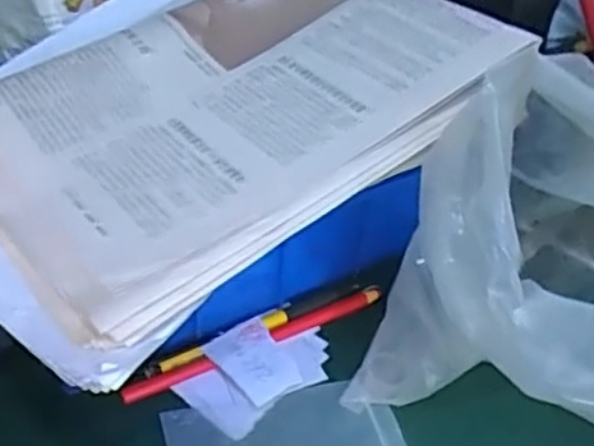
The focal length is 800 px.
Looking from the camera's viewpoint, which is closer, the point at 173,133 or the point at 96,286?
the point at 96,286

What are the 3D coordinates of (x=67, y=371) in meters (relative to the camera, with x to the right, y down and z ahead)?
(-0.097, 0.062, 0.328)

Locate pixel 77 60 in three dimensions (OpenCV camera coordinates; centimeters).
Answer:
(-13.2, -9.6, 48.4)

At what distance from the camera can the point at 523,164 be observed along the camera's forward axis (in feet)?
1.375

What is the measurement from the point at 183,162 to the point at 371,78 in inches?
4.40

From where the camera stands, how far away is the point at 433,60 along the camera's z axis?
439mm

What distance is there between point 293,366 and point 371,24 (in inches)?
7.97

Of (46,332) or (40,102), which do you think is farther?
(40,102)

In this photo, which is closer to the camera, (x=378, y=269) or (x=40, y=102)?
(x=40, y=102)

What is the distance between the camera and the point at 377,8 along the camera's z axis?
490 millimetres

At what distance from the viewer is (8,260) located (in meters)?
0.382

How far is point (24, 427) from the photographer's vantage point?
0.411 m

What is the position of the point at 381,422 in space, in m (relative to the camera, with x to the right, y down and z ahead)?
(0.046, 0.109, 0.430)

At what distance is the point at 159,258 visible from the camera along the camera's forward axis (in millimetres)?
357

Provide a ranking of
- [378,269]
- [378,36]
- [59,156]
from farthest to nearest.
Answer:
[378,269] > [378,36] > [59,156]

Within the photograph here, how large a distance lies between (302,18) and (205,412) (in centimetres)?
23.8

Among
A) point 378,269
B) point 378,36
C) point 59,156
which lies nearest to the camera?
point 59,156

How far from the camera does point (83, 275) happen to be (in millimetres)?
358

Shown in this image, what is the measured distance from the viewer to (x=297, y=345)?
46.5 cm

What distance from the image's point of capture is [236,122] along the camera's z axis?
445 millimetres

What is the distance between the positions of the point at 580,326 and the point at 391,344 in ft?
0.437

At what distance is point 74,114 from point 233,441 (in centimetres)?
20.1
